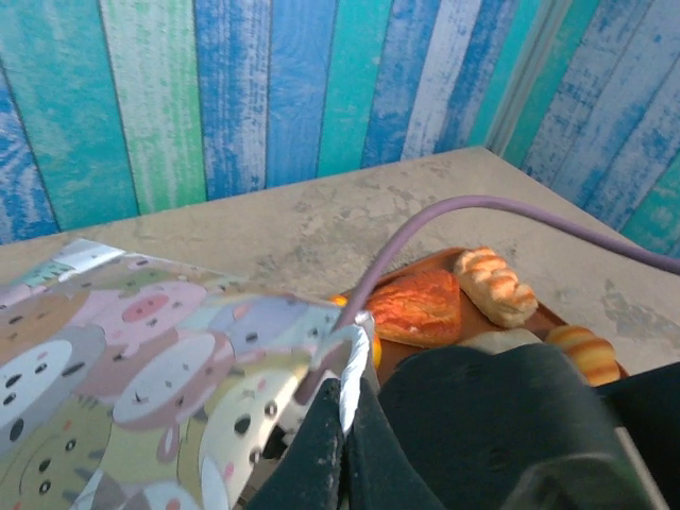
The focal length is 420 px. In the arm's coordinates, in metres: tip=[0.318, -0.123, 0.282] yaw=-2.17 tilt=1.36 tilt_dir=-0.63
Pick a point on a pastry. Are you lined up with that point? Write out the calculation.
Pastry: pixel (419, 308)
Going straight down, the gripper lands: below the picture
Error right in the picture ≈ 0.117 m
Error up in the picture ≈ 0.260 m
Picture right, in the arm's axes = (cos(yaw), sin(yaw)) = (cos(-2.17), sin(-2.17)) = (-0.564, -0.826)
Picture up, in the arm's axes = (-sin(yaw), cos(yaw)) = (0.826, -0.564)
Move = error right * picture right + error up * picture up = 0.117 * (-0.564, -0.826) + 0.260 * (0.826, -0.564) = (0.149, -0.243) m
Goal = tip + move = (0.318, -0.123) + (0.149, -0.243) = (0.467, -0.366) m
Length of the move = sqrt(0.149^2 + (-0.243)^2) = 0.285 m
Lined up (within 0.02 m)? 0.285 >= 0.02, so no
